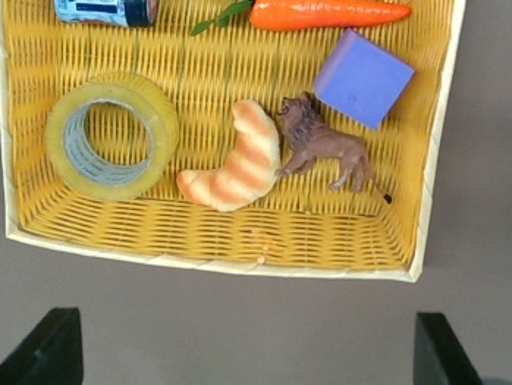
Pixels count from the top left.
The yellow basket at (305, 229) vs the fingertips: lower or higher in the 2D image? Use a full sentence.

The yellow basket at (305, 229) is higher in the 2D image.

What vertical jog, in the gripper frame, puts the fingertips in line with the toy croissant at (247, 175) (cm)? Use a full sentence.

The TCP, moving up or down in the gripper's own frame to center on the toy croissant at (247, 175), needs to go 3.7 cm down.

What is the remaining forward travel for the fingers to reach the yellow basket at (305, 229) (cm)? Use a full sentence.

For the fingertips to be even with the yellow basket at (305, 229), the arm must advance 38.3 cm.

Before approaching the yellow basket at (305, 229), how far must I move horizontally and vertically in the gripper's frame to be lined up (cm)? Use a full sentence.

To center the yellow basket at (305, 229) on the tool axis, the gripper moves 2.9 cm to the right and 9.4 cm down.

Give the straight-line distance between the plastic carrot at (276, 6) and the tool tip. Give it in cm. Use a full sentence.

Distance from the claw tips to the plastic carrot at (276, 6) is estimated at 36.3 cm.

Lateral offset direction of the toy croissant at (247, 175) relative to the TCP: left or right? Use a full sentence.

With respect to the fingers, the toy croissant at (247, 175) is located on the left.

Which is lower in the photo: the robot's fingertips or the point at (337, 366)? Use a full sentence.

In the photo, the point at (337, 366) appears lower than the robot's fingertips.

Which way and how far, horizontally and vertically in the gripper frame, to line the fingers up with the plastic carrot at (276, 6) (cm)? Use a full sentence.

The in-plane displacement from the gripper axis to the plastic carrot at (276, 6) amounts to 0.1 cm to the right and 11.7 cm up.

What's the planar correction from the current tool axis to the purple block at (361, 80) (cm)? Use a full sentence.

The lateral and vertical move bringing the gripper in line with the purple block at (361, 80) is 7.3 cm to the right and 5.5 cm up.

